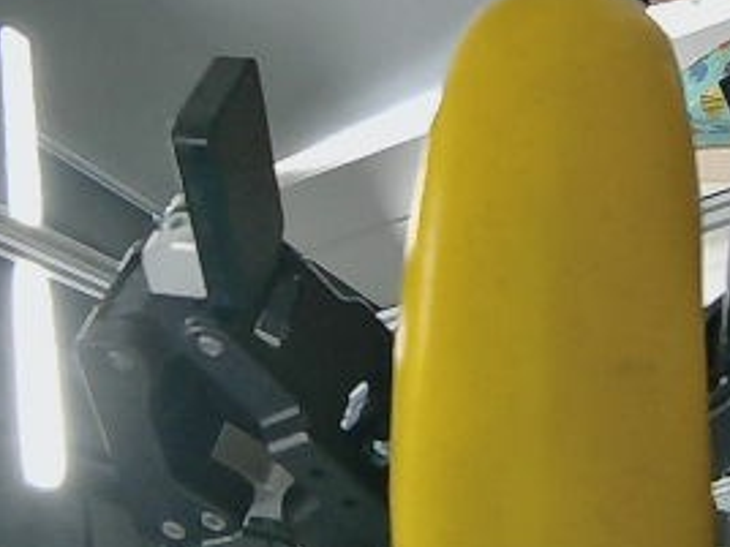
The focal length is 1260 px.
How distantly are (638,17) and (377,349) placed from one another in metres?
0.129

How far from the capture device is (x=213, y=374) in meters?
0.239

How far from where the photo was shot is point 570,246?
12.9cm

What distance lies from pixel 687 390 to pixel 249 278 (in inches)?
4.45

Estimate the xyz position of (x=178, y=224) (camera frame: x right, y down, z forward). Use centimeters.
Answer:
(-3.3, -0.9, 22.6)

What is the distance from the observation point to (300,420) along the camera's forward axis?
0.239 meters

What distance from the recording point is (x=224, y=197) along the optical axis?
0.700 feet

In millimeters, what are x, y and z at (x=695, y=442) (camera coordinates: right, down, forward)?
(34, 17, 130)

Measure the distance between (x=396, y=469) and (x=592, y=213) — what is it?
0.034 m

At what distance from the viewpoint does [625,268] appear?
0.425ft

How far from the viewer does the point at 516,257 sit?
13.0 centimetres

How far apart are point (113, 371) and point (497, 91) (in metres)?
0.126

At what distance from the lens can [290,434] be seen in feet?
0.795

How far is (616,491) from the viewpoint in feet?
0.412

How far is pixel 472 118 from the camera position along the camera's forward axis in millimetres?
137

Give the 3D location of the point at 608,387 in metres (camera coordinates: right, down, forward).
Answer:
(0.025, 0.012, 0.127)
